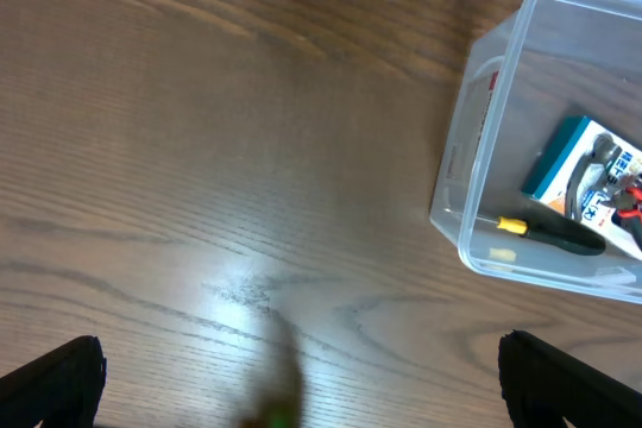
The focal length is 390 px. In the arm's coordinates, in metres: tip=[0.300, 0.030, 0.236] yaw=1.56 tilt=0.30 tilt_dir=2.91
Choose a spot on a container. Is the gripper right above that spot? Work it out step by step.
Container: pixel (587, 57)
Spot straight below the gripper: (293, 206)
Offset right in the picture ≈ 0.249 m
Offset up in the picture ≈ 0.130 m
Picture right, in the arm's axes = (cos(yaw), sin(yaw)) = (cos(1.56), sin(1.56)) = (0.011, 1.000)
Picture up, in the arm's axes = (-sin(yaw), cos(yaw)) = (-1.000, 0.011)
Move = offset right × picture right + offset up × picture up = 0.249 × (0.011, 1.000) + 0.130 × (-1.000, 0.011) = (-0.127, 0.250) m
New position = tip + move = (0.300, 0.030) + (-0.127, 0.250) = (0.173, 0.280) m
Length of the move = √((-0.127)² + 0.250²) = 0.280 m
Lined up (within 0.02 m)? 0.280 ≥ 0.02, so no
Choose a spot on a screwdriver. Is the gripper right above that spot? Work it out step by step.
Screwdriver: pixel (579, 241)
Spot straight below the gripper: (293, 206)
Offset right in the picture ≈ 0.258 m
Offset up in the picture ≈ -0.030 m
Picture right, in the arm's axes = (cos(yaw), sin(yaw)) = (cos(1.56), sin(1.56)) = (0.011, 1.000)
Picture up, in the arm's axes = (-sin(yaw), cos(yaw)) = (-1.000, 0.011)
Move = offset right × picture right + offset up × picture up = 0.258 × (0.011, 1.000) + (-0.030) × (-1.000, 0.011) = (0.033, 0.258) m
New position = tip + move = (0.300, 0.030) + (0.033, 0.258) = (0.333, 0.288) m
Length of the move = √(0.033² + 0.258²) = 0.260 m
Lined up (within 0.02 m)? 0.260 ≥ 0.02, so no
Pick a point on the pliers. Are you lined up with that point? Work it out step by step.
Pliers: pixel (640, 219)
Spot straight below the gripper: (293, 206)
Offset right in the picture ≈ 0.283 m
Offset up in the picture ≈ -0.003 m
Picture right, in the arm's axes = (cos(yaw), sin(yaw)) = (cos(1.56), sin(1.56)) = (0.011, 1.000)
Picture up, in the arm's axes = (-sin(yaw), cos(yaw)) = (-1.000, 0.011)
Move = offset right × picture right + offset up × picture up = 0.283 × (0.011, 1.000) + (-0.003) × (-1.000, 0.011) = (0.006, 0.283) m
New position = tip + move = (0.300, 0.030) + (0.006, 0.283) = (0.306, 0.313) m
Length of the move = √(0.006² + 0.283²) = 0.283 m
Lined up (within 0.02 m)? 0.283 ≥ 0.02, so no
